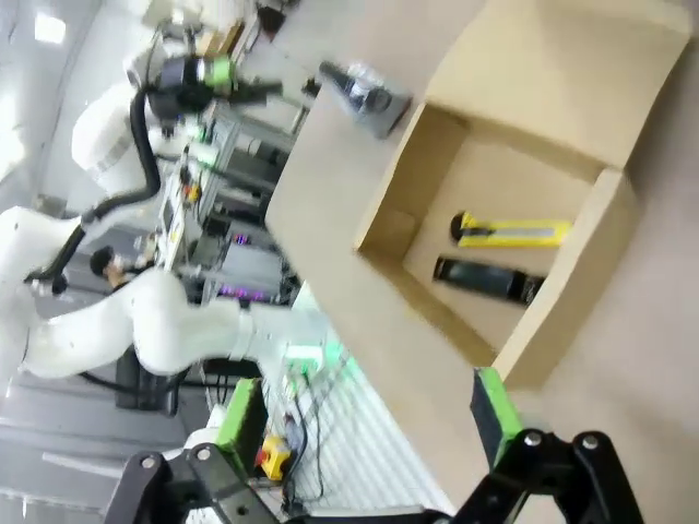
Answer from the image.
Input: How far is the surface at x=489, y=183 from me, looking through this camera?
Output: approx. 40.5 centimeters
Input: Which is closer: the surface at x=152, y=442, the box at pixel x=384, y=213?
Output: the box at pixel x=384, y=213
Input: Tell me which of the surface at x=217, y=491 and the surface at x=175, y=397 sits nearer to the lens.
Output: the surface at x=217, y=491
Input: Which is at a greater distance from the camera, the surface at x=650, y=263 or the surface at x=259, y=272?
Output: the surface at x=259, y=272
